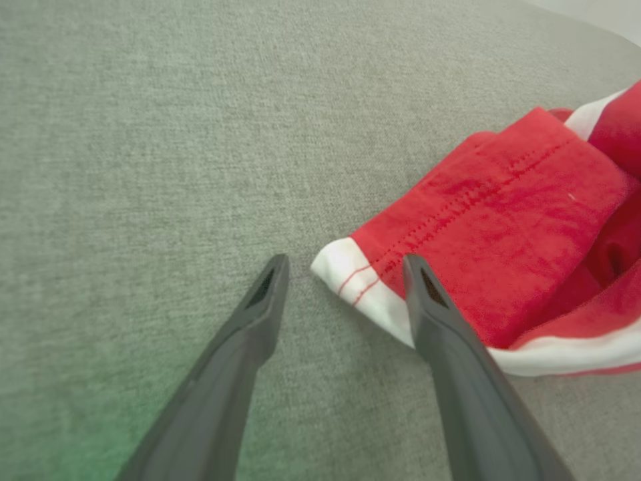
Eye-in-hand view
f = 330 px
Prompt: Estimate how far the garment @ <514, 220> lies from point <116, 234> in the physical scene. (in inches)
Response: 5.1 inches

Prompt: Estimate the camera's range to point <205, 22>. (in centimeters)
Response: About 13.7 centimeters.

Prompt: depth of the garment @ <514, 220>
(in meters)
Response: The camera is 0.117 meters from the garment @ <514, 220>.

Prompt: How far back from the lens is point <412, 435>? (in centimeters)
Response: I'd estimate 9.3 centimeters.

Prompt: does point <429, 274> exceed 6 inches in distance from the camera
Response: no

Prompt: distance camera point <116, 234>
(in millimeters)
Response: About 92 millimeters from the camera.

